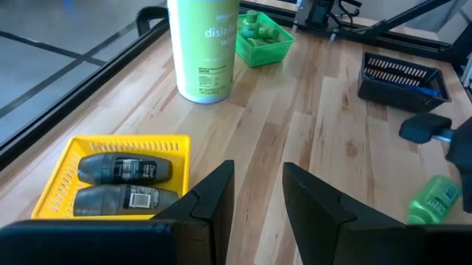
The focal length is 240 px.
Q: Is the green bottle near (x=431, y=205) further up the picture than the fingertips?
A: No.
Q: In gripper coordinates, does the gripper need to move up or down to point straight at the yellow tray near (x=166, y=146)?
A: You'd move down.
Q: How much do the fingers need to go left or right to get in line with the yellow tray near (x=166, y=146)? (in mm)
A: Approximately 108 millimeters to the left.
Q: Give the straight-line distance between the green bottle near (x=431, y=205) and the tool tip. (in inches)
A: About 13.0 inches from the green bottle near (x=431, y=205).
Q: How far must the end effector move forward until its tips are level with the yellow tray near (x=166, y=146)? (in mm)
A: Around 203 millimeters to go.
